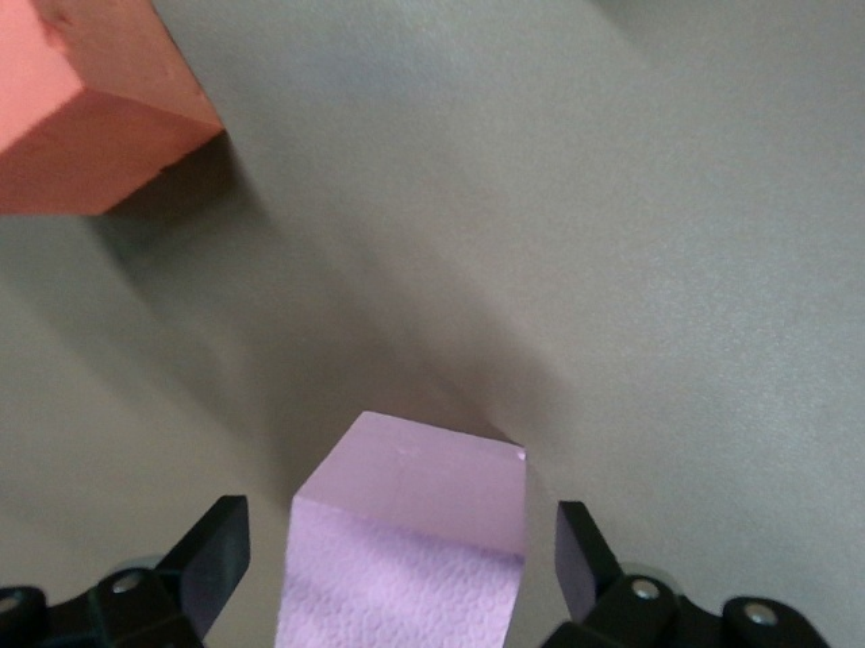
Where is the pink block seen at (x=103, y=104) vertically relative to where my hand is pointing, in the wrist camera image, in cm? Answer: 12.0cm up
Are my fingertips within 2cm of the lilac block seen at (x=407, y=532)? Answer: nope
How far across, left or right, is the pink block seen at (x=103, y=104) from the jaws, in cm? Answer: 7.1cm to the left
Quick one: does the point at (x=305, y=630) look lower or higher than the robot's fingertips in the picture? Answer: lower
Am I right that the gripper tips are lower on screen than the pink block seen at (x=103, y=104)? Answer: yep
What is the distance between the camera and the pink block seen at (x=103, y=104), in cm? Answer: 12.7cm
